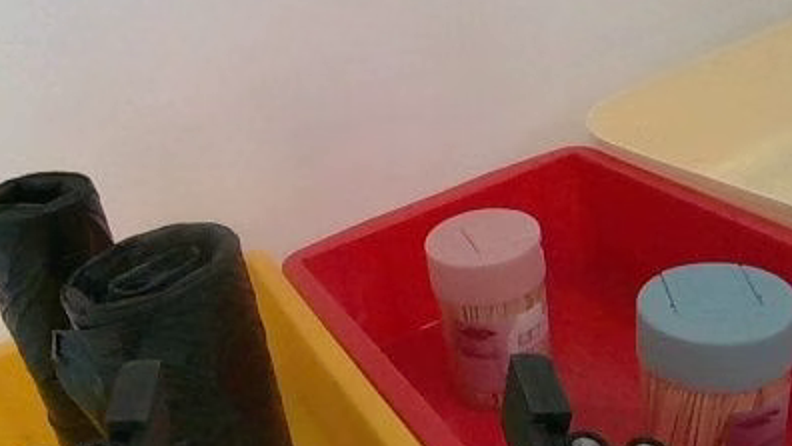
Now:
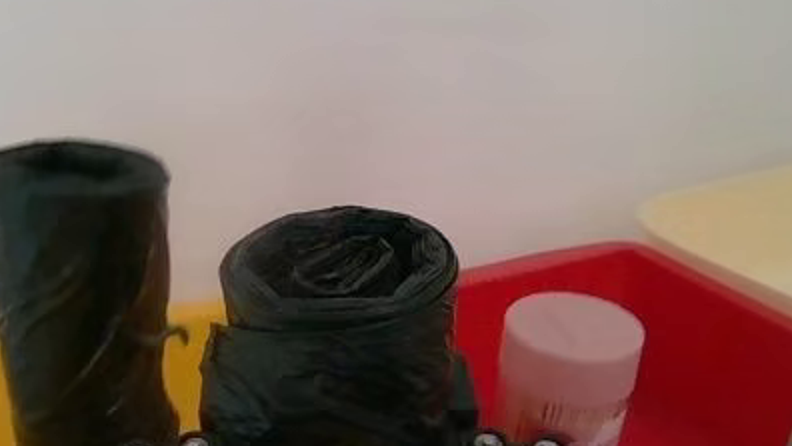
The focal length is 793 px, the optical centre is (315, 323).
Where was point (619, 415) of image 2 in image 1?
[534, 304]
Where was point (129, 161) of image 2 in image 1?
[67, 181]
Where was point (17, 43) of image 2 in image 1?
[17, 92]
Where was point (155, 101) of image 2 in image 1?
[138, 111]
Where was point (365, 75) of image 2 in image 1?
[315, 46]
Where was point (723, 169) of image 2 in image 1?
[714, 46]
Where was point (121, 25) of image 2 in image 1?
[94, 58]
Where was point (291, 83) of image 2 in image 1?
[250, 69]
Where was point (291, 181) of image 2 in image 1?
[271, 151]
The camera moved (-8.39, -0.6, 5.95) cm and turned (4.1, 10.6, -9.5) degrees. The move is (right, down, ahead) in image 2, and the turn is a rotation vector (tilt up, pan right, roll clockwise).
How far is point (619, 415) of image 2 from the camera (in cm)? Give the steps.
Same point in image 1: (534, 304)
Lens distortion: small
With the camera's turn undone = (534, 304) rotated by (-4.1, -10.6, 9.5) degrees = (379, 384)
Parallax in x = 379 - 619 = -240 px
Pixels from centre = 379 - 315 = 64 px
Depth = (focal length * move right - pixels from centre * move ahead) / parallax = (793 * (-8.39) - 64 * 5.95) / (-240) = (-6653.27 - 380.8) / (-240) = -7034.07 / (-240) = 29.3 cm
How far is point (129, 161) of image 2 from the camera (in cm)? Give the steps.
Same point in image 1: (67, 181)
Lens distortion: small
With the camera's turn undone = (67, 181) rotated by (-4.1, -10.6, 9.5) degrees = (-76, 176)
Parallax in x = -76 - 129 = -205 px
Pixels from centre = -76 - 315 = -391 px
Depth = (focal length * move right - pixels from centre * move ahead) / parallax = (793 * (-8.39) - (-391) * 5.95) / (-205) = (-6653.27 - (-2326.45)) / (-205) = -4326.82 / (-205) = 21.1 cm
